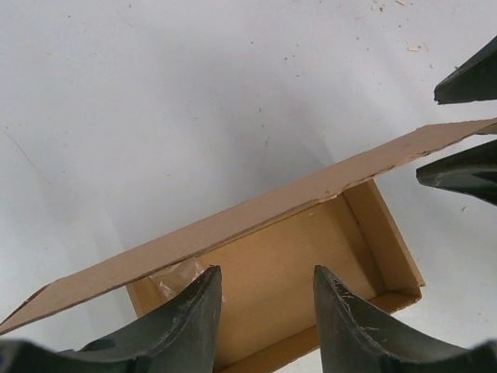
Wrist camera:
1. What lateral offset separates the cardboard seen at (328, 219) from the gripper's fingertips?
right by 5.0 cm
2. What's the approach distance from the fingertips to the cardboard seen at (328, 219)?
11.1 cm
